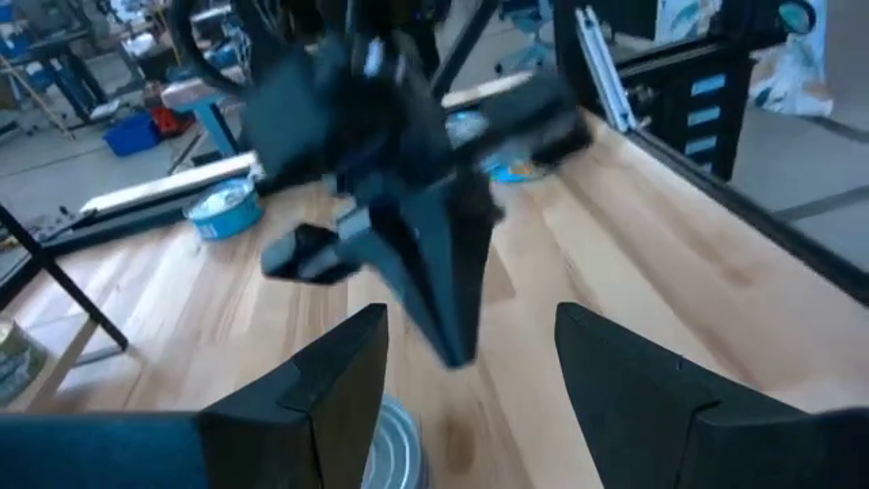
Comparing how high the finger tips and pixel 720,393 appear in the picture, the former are higher.
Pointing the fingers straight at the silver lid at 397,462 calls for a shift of 3.2cm to the left and 13.2cm down.
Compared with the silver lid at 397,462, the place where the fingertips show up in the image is higher.
